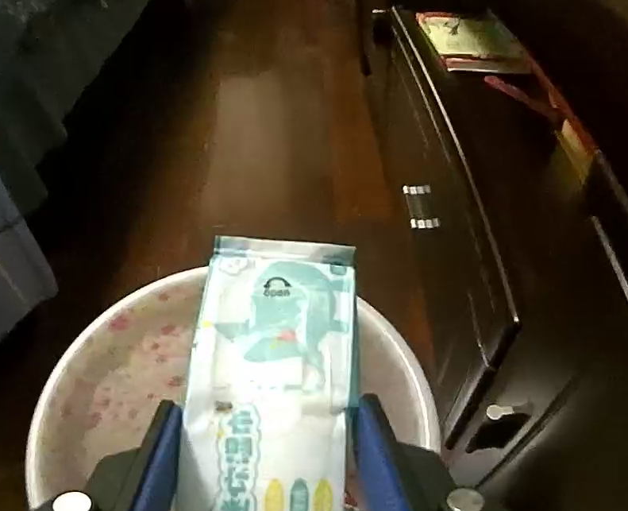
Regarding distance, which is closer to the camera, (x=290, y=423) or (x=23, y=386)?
(x=290, y=423)

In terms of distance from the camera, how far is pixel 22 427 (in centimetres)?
64.7

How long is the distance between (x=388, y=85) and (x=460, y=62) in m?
0.27

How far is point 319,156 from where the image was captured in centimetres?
105.3

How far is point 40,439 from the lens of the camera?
22.2cm

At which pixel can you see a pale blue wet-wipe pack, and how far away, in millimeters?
(270, 395), 113 millimeters

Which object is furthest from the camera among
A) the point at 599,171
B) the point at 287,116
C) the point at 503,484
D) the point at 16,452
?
the point at 287,116

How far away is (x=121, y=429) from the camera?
0.996 feet

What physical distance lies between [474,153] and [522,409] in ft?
0.83

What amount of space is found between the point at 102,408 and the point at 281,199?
725 millimetres

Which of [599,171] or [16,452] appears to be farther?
[16,452]

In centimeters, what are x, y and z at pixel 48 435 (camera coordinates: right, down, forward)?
(-14.6, 9.9, 22.7)

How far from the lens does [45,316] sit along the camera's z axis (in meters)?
0.80

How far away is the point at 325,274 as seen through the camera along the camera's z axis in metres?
0.14

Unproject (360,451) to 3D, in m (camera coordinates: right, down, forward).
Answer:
(0.011, 0.045, 0.107)

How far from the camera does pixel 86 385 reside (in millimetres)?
266

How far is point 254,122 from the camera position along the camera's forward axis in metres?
1.17

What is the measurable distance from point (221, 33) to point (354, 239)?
1090 mm
